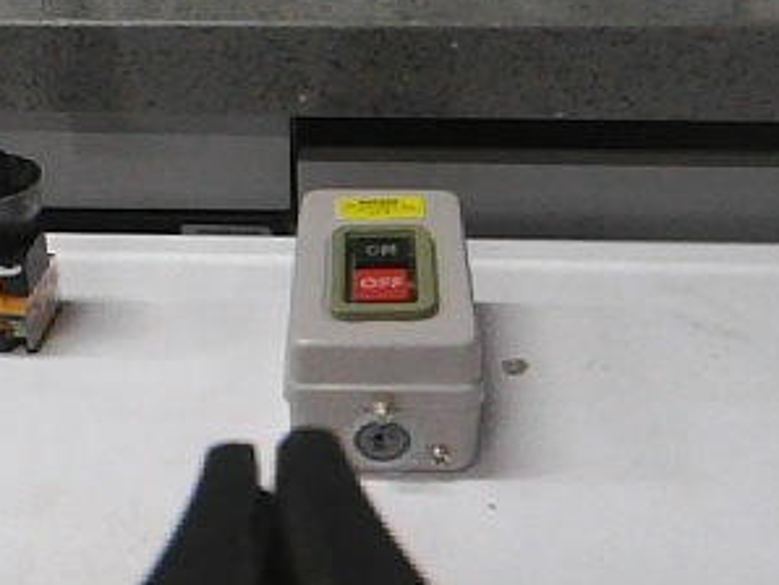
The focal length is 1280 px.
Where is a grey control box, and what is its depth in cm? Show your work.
Pixel: (382, 330)
Edge pixels: (288, 331), (477, 331)
Size in the image = 477 - 288 = 189 px
True size ≈ 5.5 cm
Distance = focal length · true size / size in the image = 1280 · 5.5 / 189 = 37.2 cm
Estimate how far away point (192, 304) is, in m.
0.491
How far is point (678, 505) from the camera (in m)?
0.380
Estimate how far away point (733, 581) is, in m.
0.352
